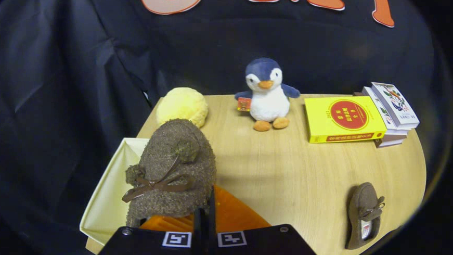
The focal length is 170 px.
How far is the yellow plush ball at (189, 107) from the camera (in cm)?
51.7
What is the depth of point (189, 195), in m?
0.108
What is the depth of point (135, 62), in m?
0.794
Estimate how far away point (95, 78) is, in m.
0.698
